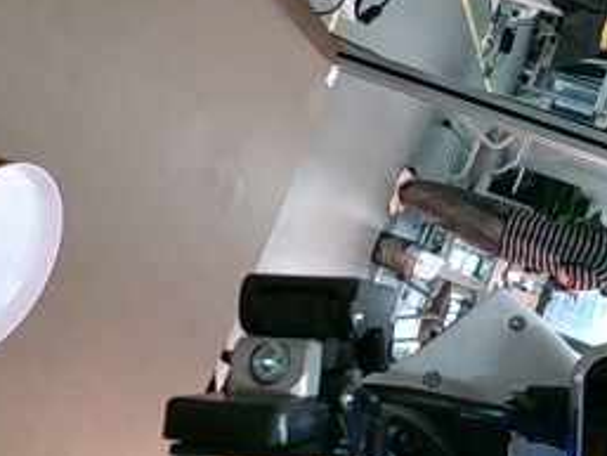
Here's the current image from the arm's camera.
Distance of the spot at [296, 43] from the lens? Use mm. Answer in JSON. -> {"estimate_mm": 1370}
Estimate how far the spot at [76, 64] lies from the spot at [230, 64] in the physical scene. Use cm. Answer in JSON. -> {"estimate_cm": 33.9}
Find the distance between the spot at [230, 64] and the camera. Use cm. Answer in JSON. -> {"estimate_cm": 119.2}
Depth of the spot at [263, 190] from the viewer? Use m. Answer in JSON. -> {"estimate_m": 1.465}
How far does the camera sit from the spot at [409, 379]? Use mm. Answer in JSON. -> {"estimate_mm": 274}
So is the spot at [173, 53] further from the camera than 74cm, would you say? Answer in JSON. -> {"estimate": true}
